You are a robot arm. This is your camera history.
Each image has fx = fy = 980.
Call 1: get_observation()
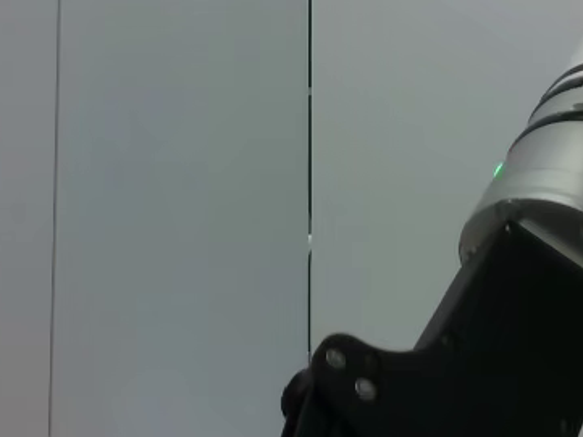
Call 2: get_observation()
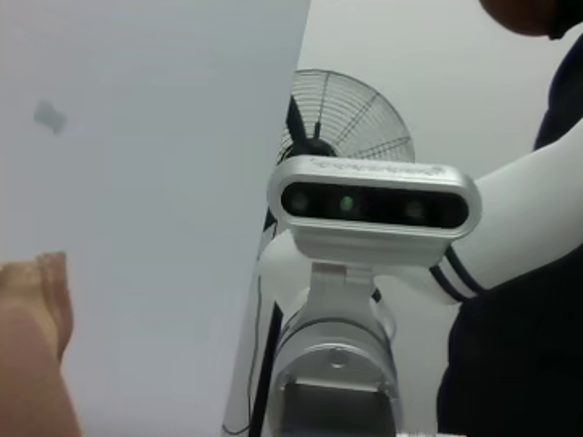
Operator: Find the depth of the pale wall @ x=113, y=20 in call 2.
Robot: approximately 83.9cm
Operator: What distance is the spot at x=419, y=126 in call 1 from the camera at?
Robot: approximately 80.1cm
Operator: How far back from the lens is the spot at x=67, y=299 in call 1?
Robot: approximately 60.1cm
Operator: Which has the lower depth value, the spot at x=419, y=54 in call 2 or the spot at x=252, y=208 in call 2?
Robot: the spot at x=252, y=208 in call 2
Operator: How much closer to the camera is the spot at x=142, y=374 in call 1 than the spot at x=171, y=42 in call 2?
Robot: 16.3cm
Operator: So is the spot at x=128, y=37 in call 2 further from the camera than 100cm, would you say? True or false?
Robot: false
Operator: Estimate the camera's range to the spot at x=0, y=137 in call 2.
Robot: approximately 84.4cm
